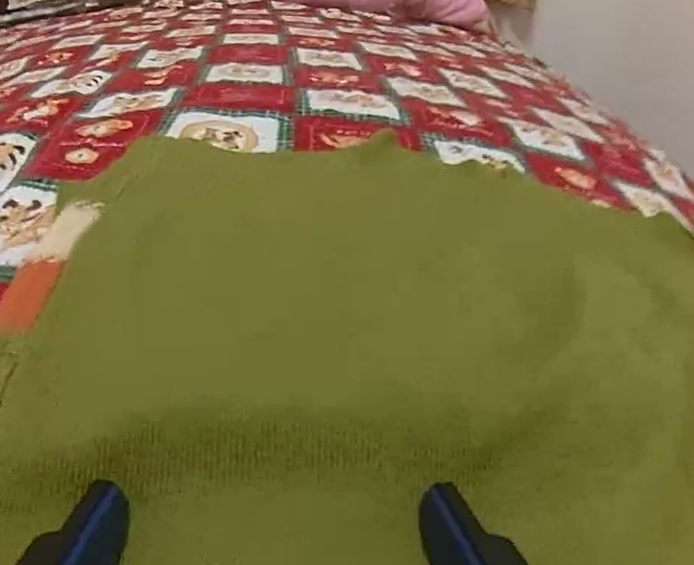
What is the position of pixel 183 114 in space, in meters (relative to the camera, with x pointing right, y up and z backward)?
(-0.115, 0.128, -0.326)

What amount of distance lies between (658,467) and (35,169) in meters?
0.347

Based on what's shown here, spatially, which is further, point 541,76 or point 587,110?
point 541,76

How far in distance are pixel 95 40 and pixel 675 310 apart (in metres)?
0.796

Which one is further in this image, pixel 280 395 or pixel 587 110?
pixel 587 110

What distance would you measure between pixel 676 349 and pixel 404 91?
1.179 ft

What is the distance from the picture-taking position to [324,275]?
0.168 m

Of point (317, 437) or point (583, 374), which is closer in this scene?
point (317, 437)

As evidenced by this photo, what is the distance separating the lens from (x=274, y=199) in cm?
20.5

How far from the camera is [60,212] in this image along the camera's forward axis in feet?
0.585

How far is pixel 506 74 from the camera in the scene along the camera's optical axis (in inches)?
26.61

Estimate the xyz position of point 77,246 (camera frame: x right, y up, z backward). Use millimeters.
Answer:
(-99, 17, -158)

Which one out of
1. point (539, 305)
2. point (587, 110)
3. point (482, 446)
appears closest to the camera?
point (482, 446)

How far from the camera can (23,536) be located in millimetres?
77

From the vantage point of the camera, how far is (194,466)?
0.331 ft

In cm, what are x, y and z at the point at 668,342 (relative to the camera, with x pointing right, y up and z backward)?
(14.5, -1.8, -17.7)

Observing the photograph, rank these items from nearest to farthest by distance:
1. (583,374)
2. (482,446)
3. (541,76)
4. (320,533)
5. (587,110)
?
(320,533)
(482,446)
(583,374)
(587,110)
(541,76)

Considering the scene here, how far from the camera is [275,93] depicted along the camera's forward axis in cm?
38.6

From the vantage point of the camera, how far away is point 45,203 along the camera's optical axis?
0.723 feet

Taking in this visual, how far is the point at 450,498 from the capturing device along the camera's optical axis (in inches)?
3.70

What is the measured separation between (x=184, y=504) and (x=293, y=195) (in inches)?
5.77

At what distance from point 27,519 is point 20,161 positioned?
276 millimetres

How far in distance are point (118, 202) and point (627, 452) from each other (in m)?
0.213
